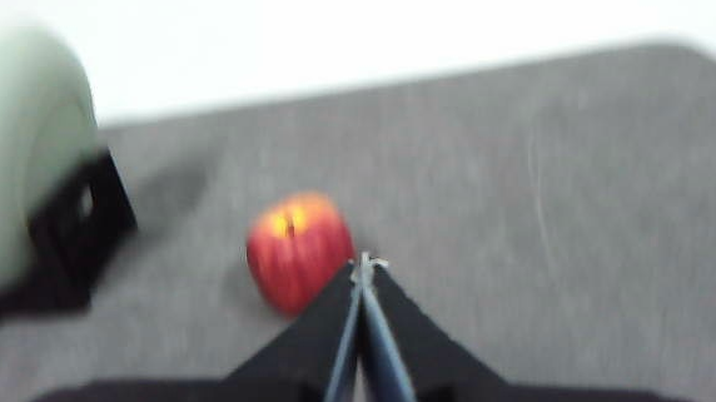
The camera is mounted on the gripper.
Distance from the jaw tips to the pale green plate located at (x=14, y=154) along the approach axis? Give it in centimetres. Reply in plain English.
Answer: Moving straight along its axis, the tool tip reaches the level of the pale green plate located at (x=14, y=154) after 23.4 cm.
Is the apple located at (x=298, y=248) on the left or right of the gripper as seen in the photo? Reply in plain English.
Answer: To center on the apple located at (x=298, y=248), the arm must translate left.
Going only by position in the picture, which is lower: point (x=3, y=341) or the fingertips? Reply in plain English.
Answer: In the picture, point (x=3, y=341) appears lower than the fingertips.
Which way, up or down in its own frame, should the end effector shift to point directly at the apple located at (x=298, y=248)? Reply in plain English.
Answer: In the gripper's own frame, pointing straight at the apple located at (x=298, y=248) requires the gripper to move down.
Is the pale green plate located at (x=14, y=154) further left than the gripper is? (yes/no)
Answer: Yes.
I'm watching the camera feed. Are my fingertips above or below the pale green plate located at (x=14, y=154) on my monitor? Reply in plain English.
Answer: In the photo, the fingertips are below the pale green plate located at (x=14, y=154).
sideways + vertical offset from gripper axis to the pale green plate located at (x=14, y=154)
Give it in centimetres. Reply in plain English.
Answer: To line the gripper up with the pale green plate located at (x=14, y=154) in its own frame, it should move 23.1 cm left and 5.6 cm down.
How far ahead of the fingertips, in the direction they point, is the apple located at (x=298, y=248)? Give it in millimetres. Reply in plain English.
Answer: Along the gripper's pointing direction, the apple located at (x=298, y=248) lies ahead of the fingertips by 207 mm.
